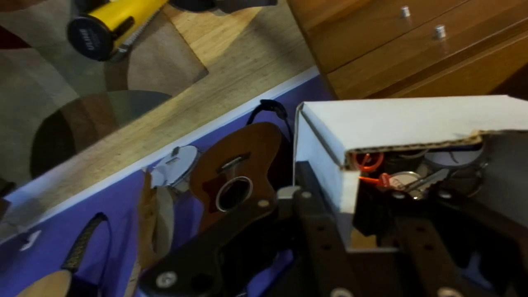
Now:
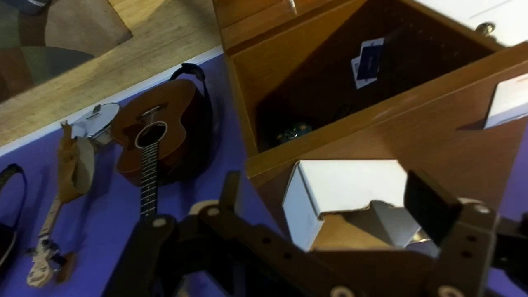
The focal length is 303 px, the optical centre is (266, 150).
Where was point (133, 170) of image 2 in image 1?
hidden
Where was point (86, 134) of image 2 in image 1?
[166, 182]
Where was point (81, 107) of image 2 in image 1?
[161, 146]
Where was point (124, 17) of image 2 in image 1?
[200, 55]
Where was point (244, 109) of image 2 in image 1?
hidden
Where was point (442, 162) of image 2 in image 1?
out of view
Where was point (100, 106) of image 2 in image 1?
[178, 148]
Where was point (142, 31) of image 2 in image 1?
[217, 67]
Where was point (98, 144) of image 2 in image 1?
[177, 193]
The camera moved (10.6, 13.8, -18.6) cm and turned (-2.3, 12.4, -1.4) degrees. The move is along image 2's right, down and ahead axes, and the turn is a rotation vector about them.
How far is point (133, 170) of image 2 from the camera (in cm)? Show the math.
In image 1: hidden, so can't triangulate
Estimated depth: about 92.8 cm
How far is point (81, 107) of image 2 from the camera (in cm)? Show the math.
In image 1: (161, 146)
Lens distortion: small
With the camera's turn undone = (161, 146) rotated by (2.3, -12.4, 1.4) degrees = (80, 129)
Shift in y = 129 - 107 = 22 px
Pixels from centre = 129 - 150 = -21 px
Depth = (focal length * move down - pixels from centre * move ahead) / shift = (303 * 13.8 - (-21) * (-18.6)) / 22 = (4181.4 - 390.6) / 22 = 3790.8 / 22 = 172.3 cm
